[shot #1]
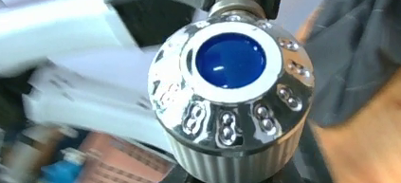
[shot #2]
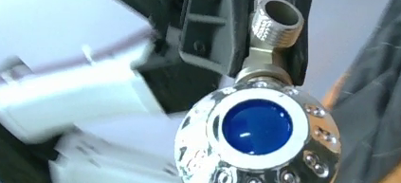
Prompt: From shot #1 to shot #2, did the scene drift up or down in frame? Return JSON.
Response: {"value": "down"}

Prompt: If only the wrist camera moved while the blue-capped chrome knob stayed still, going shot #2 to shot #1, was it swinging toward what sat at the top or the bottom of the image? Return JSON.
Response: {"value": "the bottom"}

